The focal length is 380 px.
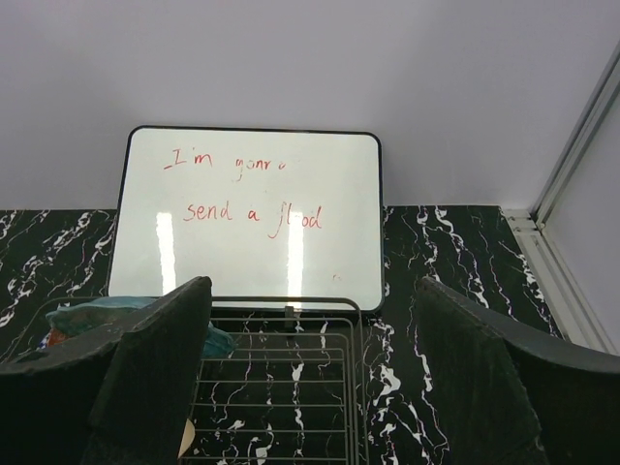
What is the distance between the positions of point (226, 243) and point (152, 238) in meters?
0.11

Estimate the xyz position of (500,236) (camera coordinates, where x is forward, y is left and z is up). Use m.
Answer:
(0.686, -0.339, 0.000)

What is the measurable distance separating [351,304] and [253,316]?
0.491 feet

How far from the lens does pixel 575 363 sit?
65 mm

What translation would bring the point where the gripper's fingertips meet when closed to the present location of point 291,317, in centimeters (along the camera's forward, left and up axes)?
(40.0, 3.1, -9.7)

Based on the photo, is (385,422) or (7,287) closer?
(385,422)

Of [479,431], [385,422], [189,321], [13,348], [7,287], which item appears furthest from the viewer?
[7,287]

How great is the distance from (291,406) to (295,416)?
0.01 meters

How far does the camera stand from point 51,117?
0.62 m

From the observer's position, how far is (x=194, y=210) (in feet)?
1.95

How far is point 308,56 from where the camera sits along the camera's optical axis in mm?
548

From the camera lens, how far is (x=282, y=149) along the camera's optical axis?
62.4 cm

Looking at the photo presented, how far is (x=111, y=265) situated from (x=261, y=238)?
22.8 cm

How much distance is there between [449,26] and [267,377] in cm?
54.1

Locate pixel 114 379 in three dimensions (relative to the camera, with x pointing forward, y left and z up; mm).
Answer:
(78, 41, -30)

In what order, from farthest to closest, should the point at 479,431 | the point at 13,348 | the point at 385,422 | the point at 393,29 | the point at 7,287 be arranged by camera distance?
the point at 7,287 → the point at 13,348 → the point at 393,29 → the point at 385,422 → the point at 479,431

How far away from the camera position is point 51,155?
0.68 metres

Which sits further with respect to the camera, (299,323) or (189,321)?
(299,323)

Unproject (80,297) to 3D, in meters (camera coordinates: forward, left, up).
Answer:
(0.621, 0.385, -0.101)

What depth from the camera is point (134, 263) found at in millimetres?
569

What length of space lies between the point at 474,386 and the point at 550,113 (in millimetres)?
661

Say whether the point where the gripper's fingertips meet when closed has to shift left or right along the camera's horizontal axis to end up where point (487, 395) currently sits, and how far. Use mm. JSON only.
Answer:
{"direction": "right", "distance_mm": 42}

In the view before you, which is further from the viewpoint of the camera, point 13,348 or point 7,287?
point 7,287

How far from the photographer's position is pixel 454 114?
24.05 inches

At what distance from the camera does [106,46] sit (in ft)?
1.77

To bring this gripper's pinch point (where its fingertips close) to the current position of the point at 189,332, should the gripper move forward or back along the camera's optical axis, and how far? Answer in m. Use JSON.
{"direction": "back", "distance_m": 0.026}

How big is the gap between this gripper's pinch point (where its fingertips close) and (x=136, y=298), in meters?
0.30
